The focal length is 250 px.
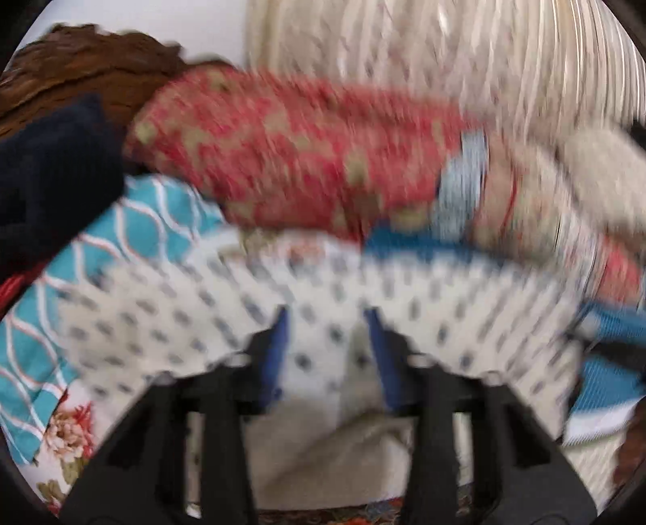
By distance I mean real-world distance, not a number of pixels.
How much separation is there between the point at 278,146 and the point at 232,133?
11.3 cm

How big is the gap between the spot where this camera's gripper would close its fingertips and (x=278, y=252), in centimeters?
31.6

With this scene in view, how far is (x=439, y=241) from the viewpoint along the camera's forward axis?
41.4cm

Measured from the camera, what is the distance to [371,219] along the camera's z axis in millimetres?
438

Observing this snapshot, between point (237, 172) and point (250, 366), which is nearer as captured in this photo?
point (250, 366)

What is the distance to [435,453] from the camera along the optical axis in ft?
0.12

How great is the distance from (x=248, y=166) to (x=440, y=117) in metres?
0.58

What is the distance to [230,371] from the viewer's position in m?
0.07

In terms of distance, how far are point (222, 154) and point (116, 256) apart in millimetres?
278

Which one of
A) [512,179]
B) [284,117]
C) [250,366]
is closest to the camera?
[250,366]

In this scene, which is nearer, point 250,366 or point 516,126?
point 250,366

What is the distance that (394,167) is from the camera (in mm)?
398

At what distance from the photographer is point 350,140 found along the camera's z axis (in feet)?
1.38

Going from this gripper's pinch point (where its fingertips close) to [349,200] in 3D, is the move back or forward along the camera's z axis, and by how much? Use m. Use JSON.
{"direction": "forward", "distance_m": 0.295}

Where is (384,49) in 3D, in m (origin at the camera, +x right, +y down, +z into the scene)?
(0.221, -0.764, 0.665)

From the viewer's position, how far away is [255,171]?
1.432 ft

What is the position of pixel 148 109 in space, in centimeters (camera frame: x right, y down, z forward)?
(-44.1, -36.6, 42.1)

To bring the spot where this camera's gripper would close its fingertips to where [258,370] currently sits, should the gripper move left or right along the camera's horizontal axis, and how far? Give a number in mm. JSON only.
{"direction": "left", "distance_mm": 21}

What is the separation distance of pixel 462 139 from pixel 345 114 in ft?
1.11

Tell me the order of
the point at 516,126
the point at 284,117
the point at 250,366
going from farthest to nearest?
the point at 516,126 > the point at 284,117 > the point at 250,366

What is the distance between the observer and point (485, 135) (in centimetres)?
57.8

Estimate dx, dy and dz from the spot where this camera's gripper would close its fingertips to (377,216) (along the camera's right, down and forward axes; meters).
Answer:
(0.094, -0.105, 0.302)

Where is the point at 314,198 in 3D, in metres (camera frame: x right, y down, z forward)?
(-0.018, -0.101, 0.429)

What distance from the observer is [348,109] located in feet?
1.86

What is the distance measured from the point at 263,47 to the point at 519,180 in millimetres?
1094

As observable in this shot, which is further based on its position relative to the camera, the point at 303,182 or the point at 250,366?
the point at 303,182

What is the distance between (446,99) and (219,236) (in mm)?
874
